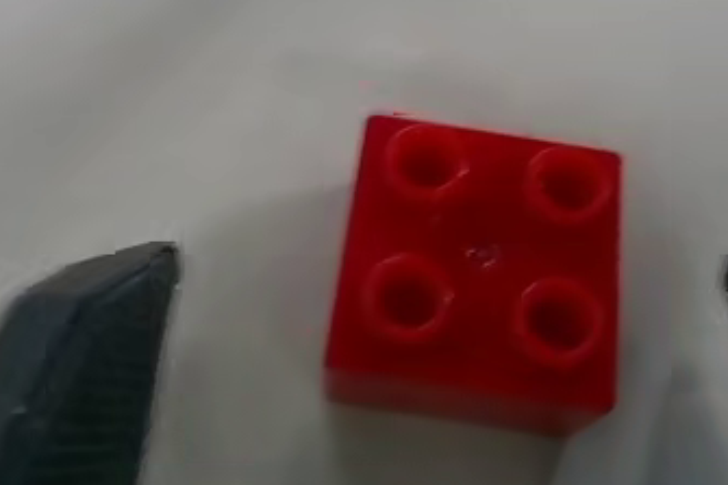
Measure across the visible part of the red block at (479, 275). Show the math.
Actual span ~ 3.0 cm
Opposite edges: (342, 255), (617, 297)
Apparent span = sqrt((617 - 342)**2 + (297 - 255)**2) = 278 px
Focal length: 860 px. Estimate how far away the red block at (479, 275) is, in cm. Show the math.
Depth = focal length * actual span / apparent span = 860 * 3.0 / 278 = 9.3 cm
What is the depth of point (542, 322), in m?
0.094
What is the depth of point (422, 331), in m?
0.091
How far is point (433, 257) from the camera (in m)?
0.094
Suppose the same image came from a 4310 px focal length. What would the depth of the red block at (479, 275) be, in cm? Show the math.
Depth = focal length * actual span / apparent span = 4310 * 3.0 / 278 = 46.5 cm
